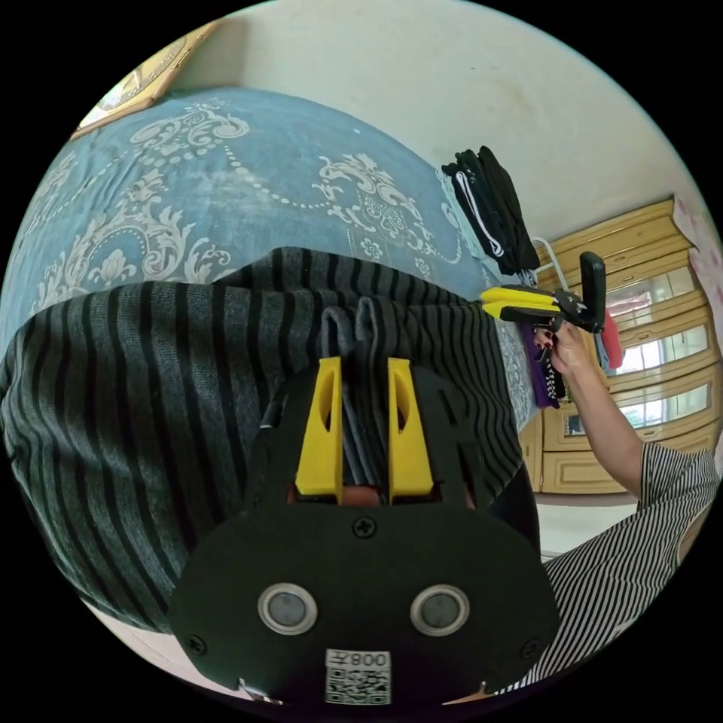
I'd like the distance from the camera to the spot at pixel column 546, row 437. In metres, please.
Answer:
Its depth is about 1.325 m.
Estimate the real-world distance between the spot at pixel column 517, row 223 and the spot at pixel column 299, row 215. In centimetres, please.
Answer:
Best guess: 64.9 cm.
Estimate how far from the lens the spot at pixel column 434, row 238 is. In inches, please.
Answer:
Roughly 17.1 in.
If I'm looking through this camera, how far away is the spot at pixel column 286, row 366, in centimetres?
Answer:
I'd estimate 17.0 cm.
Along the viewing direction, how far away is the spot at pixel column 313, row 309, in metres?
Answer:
That's 0.184 m.
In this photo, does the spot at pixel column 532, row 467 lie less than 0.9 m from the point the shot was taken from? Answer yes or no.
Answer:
No
